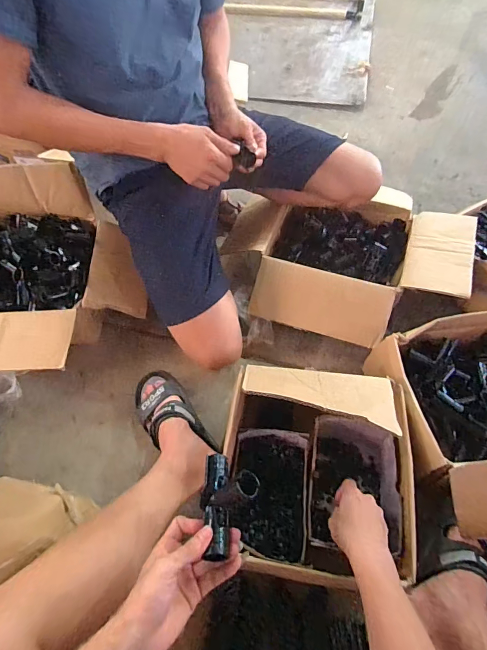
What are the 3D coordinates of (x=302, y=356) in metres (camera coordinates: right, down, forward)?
(0.137, 0.073, 0.902)

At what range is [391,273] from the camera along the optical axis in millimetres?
1016

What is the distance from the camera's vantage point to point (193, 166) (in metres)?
0.71

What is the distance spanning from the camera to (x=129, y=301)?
34.84 inches

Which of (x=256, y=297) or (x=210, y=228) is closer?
(x=210, y=228)

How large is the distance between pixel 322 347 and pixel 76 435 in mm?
570

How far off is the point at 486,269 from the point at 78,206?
953 millimetres

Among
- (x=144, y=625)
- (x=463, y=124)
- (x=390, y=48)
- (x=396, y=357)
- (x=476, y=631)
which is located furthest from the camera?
(x=390, y=48)

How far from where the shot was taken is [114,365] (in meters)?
0.88

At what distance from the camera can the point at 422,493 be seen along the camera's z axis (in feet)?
2.14

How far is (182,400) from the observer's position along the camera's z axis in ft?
2.59

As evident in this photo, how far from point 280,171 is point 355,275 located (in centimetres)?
30.8

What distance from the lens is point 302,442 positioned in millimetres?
689

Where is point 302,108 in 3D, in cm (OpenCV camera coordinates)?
(23.9, -87.1, 156.0)

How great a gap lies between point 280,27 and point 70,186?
1.76 m

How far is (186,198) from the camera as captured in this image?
0.77m

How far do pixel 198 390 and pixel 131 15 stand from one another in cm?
67.2

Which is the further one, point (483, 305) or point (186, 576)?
point (483, 305)

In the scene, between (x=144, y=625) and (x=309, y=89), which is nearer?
(x=144, y=625)

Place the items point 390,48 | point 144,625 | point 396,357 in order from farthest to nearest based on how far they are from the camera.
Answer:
point 390,48, point 396,357, point 144,625

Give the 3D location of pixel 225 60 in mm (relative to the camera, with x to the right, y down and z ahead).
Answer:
(-38, -559, 820)

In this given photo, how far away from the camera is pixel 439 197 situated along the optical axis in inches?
47.61

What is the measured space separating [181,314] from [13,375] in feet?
1.22
